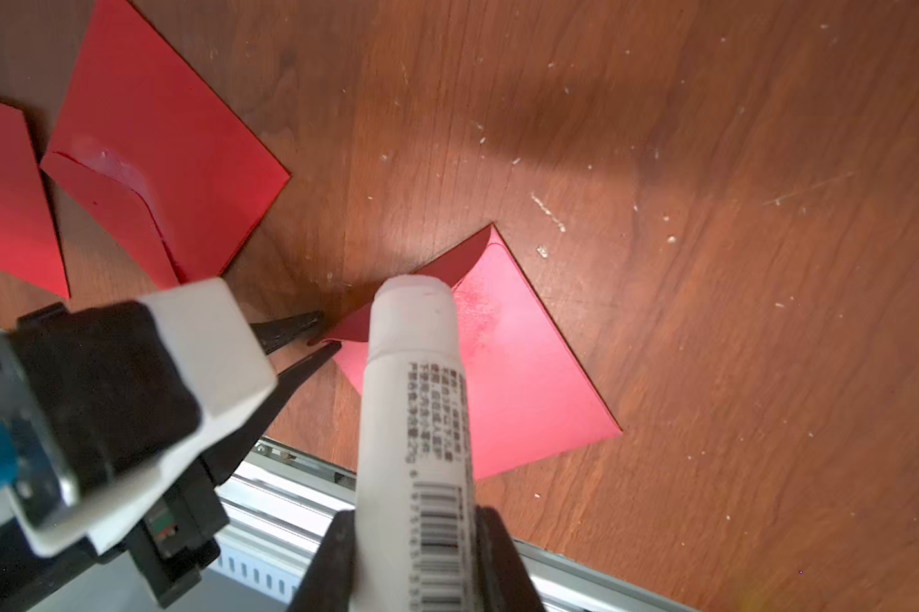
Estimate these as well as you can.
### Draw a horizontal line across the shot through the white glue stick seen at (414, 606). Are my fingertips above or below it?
above

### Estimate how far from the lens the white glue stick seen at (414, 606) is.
71 millimeters

